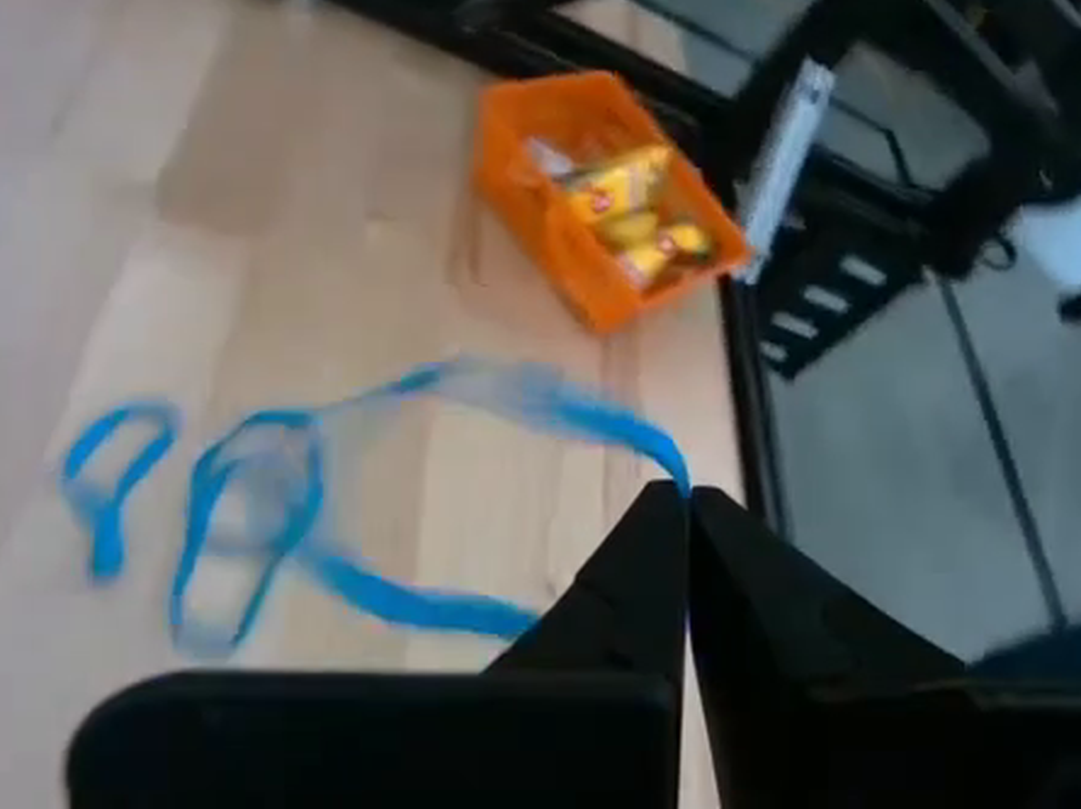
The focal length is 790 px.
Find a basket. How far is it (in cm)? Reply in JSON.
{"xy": [576, 112], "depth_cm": 48.5}
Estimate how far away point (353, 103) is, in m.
0.462
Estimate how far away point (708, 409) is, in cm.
47.6
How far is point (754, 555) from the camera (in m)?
0.083
